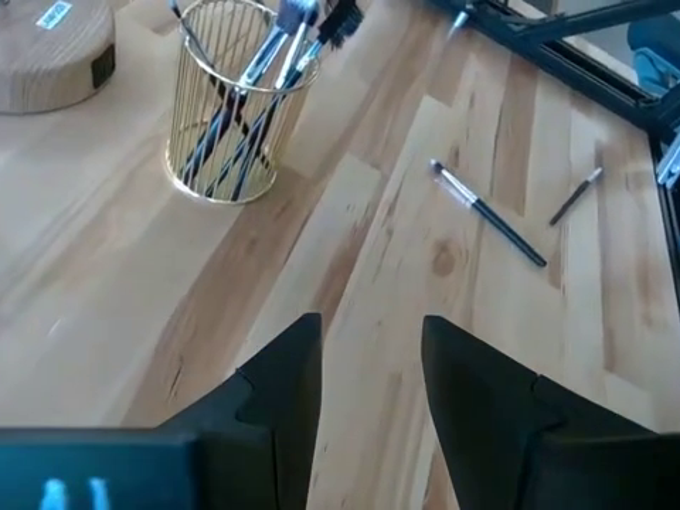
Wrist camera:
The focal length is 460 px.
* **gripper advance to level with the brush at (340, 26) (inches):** 8.3
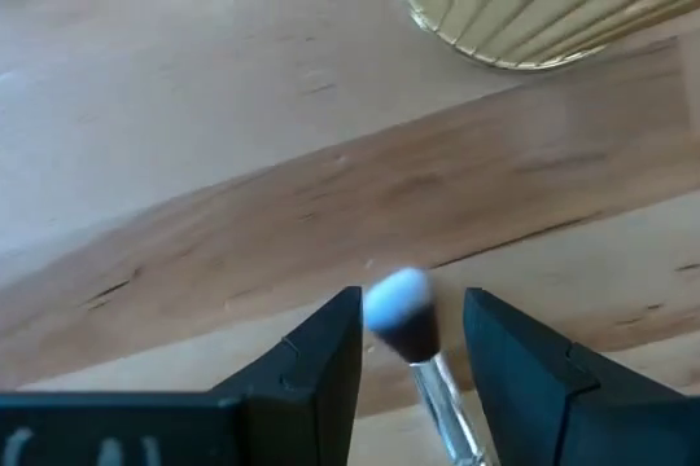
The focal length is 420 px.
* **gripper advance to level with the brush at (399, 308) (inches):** 0.7
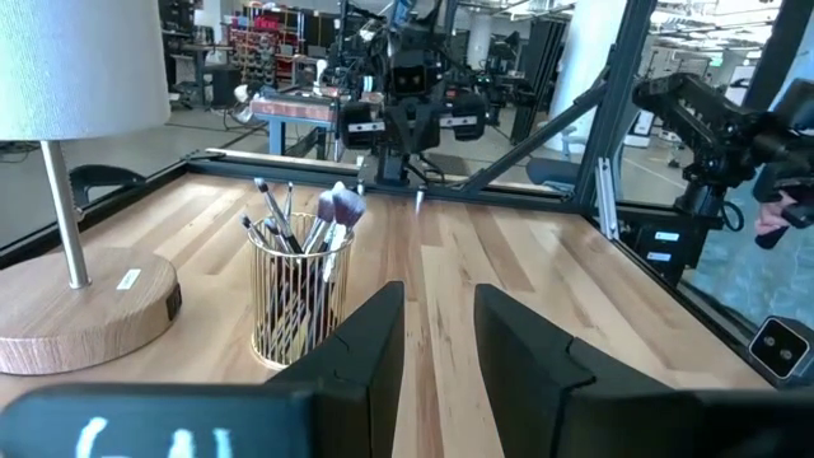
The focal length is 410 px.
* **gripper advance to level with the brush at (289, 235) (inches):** 7.3
